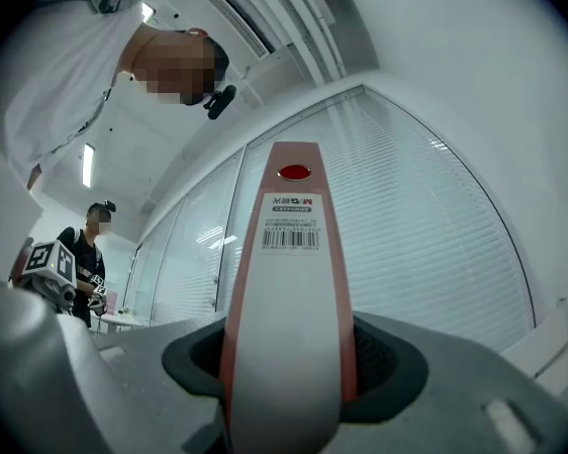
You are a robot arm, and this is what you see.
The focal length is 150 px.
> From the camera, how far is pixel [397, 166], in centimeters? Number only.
44.0
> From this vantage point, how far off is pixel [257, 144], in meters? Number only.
1.098
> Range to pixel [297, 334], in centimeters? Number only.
7.0
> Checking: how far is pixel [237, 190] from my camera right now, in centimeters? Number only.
92.2
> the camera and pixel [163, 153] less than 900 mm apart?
No.
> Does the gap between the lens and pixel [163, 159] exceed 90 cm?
Yes.
